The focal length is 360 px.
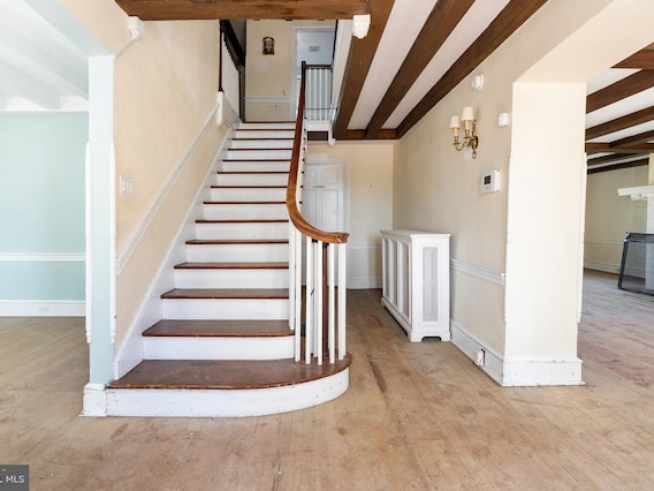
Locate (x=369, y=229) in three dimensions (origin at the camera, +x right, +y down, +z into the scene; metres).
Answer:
(0.71, -0.27, 6.12)

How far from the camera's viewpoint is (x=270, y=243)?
3155 millimetres

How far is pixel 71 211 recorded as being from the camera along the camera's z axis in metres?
4.08

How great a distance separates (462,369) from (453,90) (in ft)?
8.39

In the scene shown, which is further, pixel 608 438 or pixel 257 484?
pixel 608 438

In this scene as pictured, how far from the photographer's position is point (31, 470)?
5.17ft

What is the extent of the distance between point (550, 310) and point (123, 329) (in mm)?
2877

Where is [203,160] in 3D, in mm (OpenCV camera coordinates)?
(-1282, -874, 3656)

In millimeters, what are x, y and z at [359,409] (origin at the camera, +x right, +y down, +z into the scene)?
(196, 995, 2172)

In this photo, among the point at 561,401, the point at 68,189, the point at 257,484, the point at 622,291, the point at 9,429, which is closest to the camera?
the point at 257,484

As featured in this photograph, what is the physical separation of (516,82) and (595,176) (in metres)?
8.19

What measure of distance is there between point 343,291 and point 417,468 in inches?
40.6

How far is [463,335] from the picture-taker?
3.25 metres

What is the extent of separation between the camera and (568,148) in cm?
253

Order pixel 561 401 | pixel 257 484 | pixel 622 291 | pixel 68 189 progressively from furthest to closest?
pixel 622 291 > pixel 68 189 > pixel 561 401 > pixel 257 484

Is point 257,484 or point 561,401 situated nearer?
point 257,484

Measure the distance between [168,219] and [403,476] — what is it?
2365 mm

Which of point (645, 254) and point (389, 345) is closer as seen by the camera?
point (389, 345)

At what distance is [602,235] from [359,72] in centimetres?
843

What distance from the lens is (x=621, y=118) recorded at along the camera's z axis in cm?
448

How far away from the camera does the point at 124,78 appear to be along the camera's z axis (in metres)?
2.11

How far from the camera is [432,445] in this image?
1.84 m

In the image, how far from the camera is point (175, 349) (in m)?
2.35
